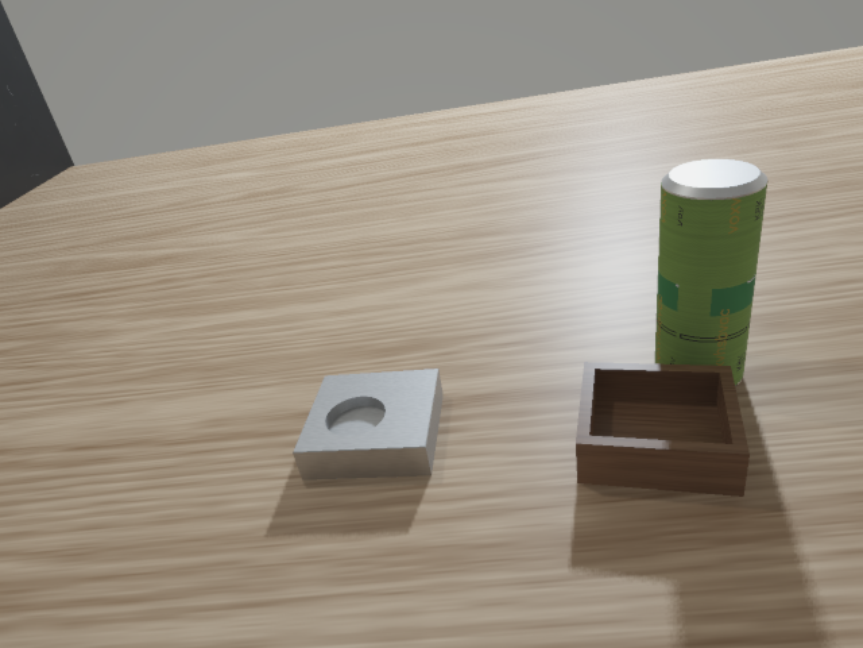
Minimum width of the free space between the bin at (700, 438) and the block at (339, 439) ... 3 in
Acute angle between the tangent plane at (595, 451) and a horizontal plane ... 88 degrees
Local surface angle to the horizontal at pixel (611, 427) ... 0 degrees
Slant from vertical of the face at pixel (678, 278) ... 0 degrees
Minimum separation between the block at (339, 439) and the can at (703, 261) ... 6 in
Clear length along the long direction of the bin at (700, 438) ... 3 in
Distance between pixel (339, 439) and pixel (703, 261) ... 9 in
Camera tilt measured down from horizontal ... 31 degrees
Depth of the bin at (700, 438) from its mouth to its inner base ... 1 in
